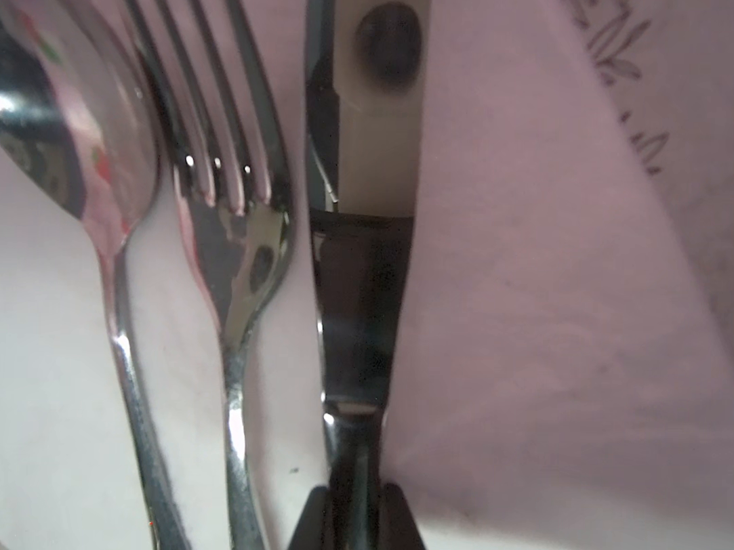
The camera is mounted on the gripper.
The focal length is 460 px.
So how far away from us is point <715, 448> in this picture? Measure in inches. 3.2 in
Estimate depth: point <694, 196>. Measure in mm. 66 mm
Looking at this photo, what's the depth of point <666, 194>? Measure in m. 0.067 m
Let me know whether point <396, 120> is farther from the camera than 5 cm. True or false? True
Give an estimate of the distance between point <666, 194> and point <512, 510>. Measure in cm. 6.5 cm
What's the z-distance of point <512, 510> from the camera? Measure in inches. 3.8 in
